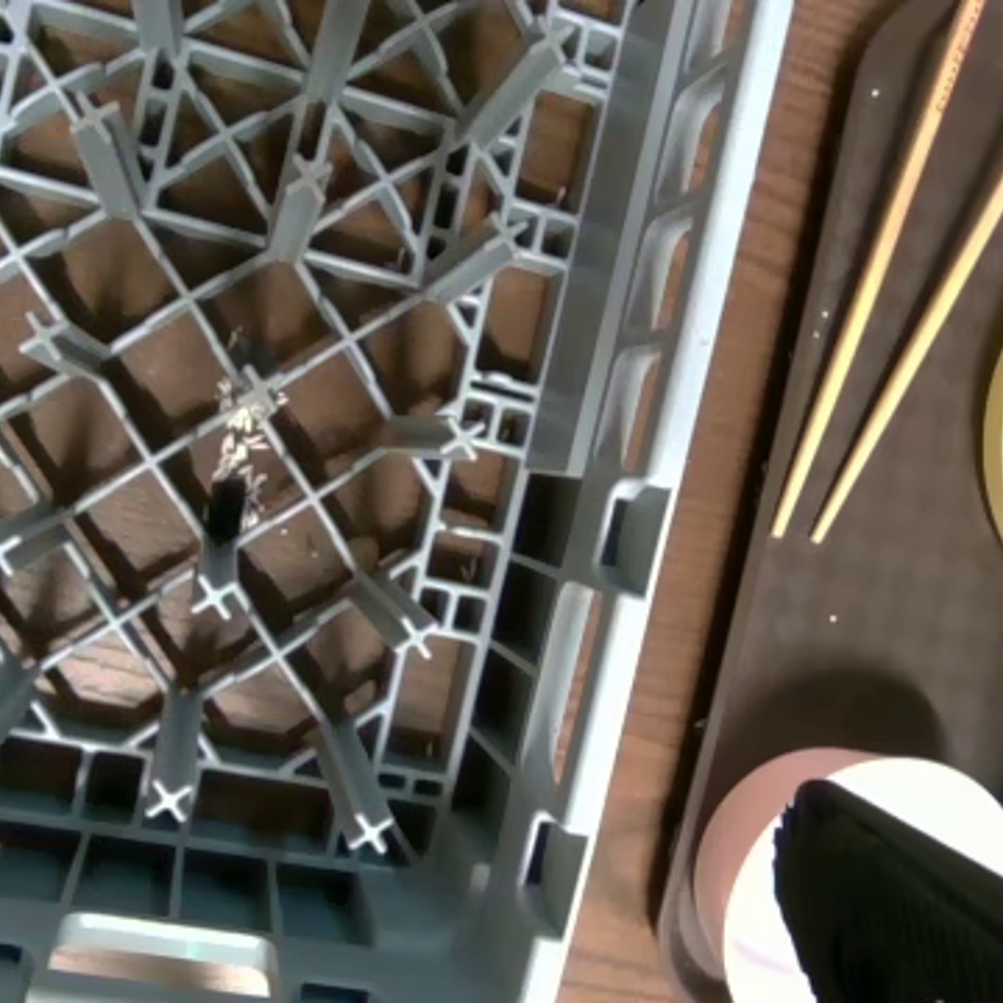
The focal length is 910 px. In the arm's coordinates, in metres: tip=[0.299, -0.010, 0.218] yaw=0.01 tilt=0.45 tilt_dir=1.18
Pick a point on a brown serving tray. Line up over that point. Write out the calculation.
Brown serving tray: pixel (898, 653)
Spot straight below the gripper: (250, 573)
Gap right in the picture ≈ 0.258 m
Gap up in the picture ≈ -0.036 m
Picture right, in the arm's axes = (cos(yaw), sin(yaw)) = (cos(0.01), sin(0.01)) = (1.000, 0.010)
Picture up, in the arm's axes = (-sin(yaw), cos(yaw)) = (-0.010, 1.000)
Move = gap right × picture right + gap up × picture up = 0.258 × (1.000, 0.010) + (-0.036) × (-0.010, 1.000) = (0.258, -0.033) m
Goal = tip + move = (0.299, -0.010) + (0.258, -0.033) = (0.557, -0.043) m
Distance to move = √(0.258² + (-0.033)²) = 0.260 m
Lined up before moving (within 0.02 m)? 0.260 ≥ 0.02, so no
